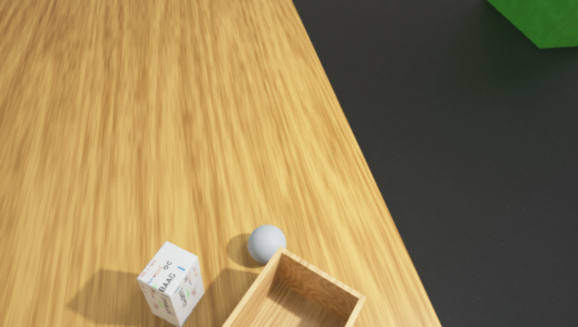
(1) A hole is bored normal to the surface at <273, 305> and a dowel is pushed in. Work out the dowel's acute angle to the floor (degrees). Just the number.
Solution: 90
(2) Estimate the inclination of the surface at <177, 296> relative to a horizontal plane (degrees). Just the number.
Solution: 90
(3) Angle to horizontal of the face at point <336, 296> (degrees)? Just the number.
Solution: 90
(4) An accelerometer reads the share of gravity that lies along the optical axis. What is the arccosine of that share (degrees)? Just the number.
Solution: 41
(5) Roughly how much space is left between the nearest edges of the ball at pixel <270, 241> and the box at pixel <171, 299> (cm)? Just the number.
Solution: 5.9
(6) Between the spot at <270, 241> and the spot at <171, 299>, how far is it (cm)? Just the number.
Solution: 11.9
